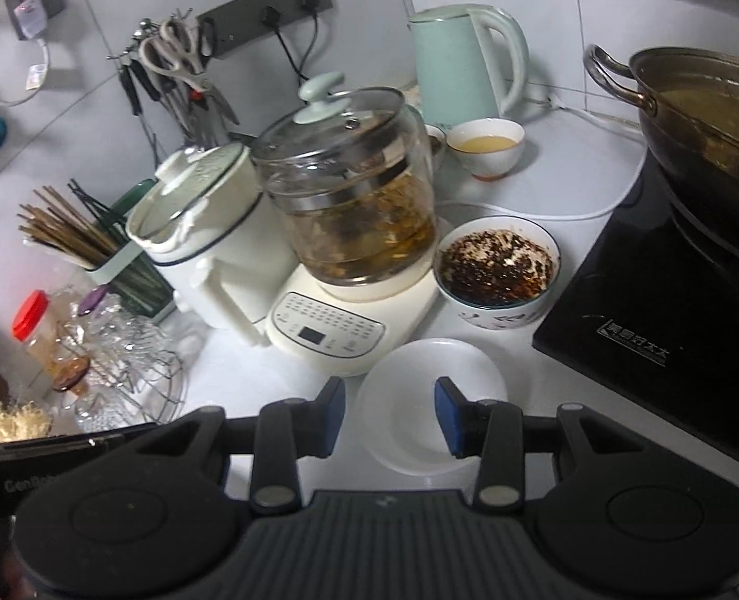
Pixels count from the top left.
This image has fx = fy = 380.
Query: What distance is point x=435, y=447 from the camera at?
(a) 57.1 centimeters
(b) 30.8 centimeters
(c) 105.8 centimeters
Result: b
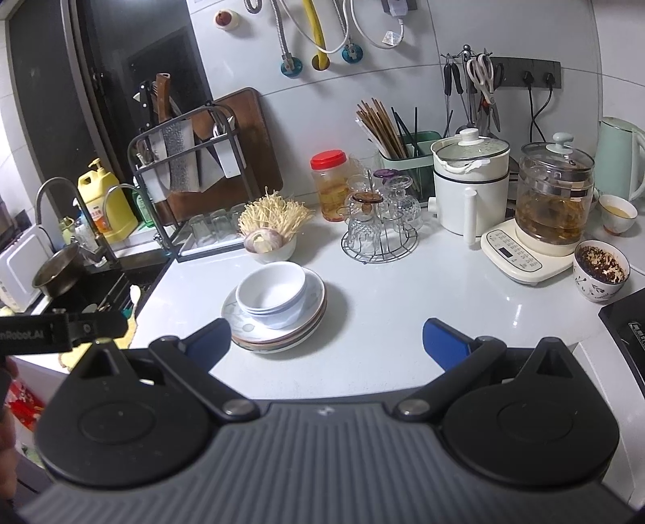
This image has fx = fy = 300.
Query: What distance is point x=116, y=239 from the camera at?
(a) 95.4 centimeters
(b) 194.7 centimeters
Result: a
